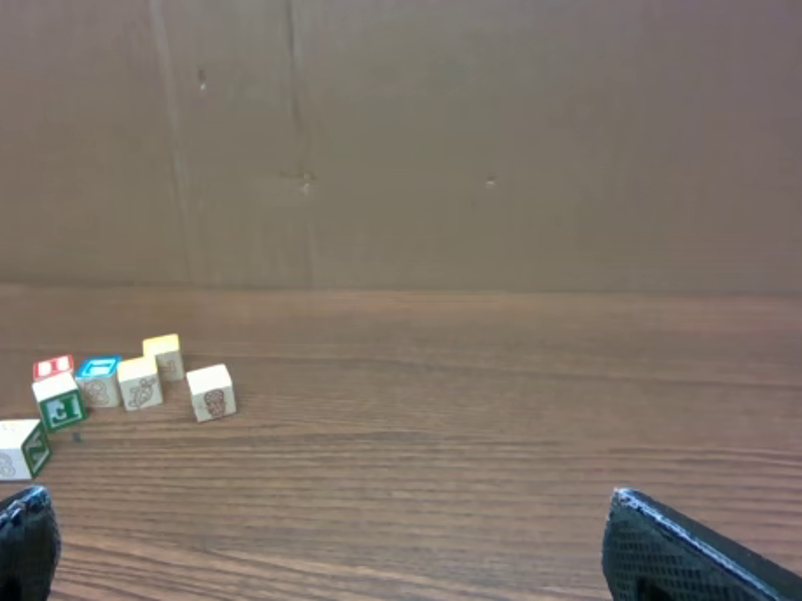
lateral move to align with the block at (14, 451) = Left 8.3 in.
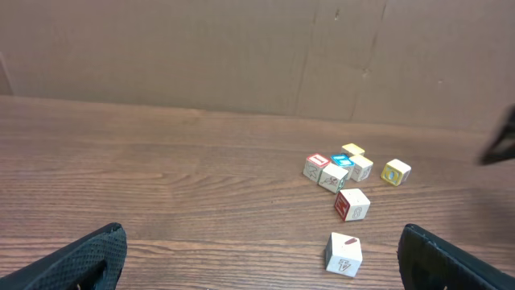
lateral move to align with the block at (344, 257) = Right 3.4 in.
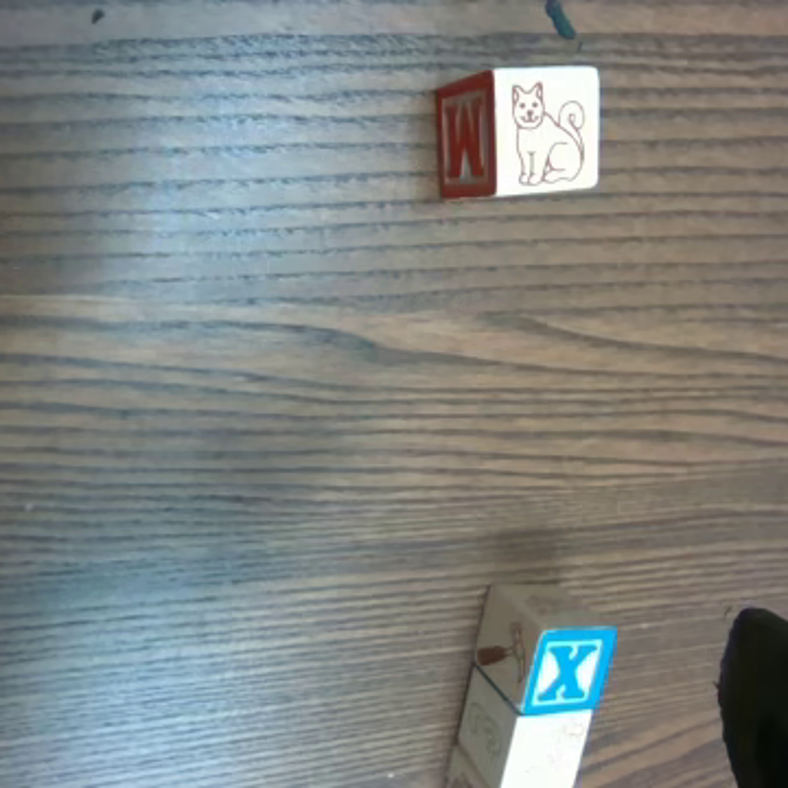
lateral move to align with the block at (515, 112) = Right 1.7 in.
